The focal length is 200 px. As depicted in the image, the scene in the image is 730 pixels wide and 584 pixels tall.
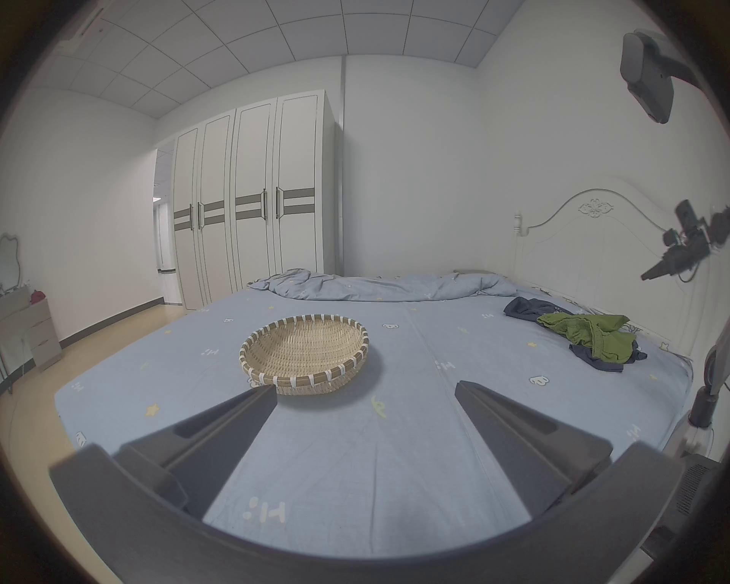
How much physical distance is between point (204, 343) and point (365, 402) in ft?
1.717

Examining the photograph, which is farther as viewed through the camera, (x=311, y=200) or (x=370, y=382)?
(x=311, y=200)

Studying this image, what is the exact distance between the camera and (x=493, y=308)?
792mm

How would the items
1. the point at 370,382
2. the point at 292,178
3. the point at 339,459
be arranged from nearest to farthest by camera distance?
the point at 339,459 → the point at 370,382 → the point at 292,178

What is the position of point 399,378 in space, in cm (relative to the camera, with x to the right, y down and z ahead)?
(7.2, 18.2, 39.0)

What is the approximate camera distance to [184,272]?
1.451 meters

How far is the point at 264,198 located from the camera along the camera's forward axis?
130.0 cm

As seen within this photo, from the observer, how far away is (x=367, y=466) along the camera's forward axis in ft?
0.678

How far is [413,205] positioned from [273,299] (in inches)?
59.72

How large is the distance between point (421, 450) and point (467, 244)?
6.600ft

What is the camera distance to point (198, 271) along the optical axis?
144.9 cm

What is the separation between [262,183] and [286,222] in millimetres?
378

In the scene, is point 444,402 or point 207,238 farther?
point 207,238

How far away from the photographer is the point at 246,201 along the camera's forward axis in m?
1.305

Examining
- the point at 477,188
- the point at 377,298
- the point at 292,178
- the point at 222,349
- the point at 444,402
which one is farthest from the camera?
the point at 477,188

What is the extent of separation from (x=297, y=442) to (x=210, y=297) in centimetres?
184.0

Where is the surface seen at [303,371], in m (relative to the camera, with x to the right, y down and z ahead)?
(-0.139, 0.178, 0.414)

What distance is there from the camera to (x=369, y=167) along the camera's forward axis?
168.9 centimetres

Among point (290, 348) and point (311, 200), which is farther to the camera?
point (311, 200)

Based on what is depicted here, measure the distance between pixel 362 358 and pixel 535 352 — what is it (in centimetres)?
49.7

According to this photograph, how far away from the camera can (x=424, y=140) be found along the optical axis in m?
1.587

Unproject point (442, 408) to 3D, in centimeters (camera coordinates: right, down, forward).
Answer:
(13.6, 20.5, 30.4)

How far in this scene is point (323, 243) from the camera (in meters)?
1.425
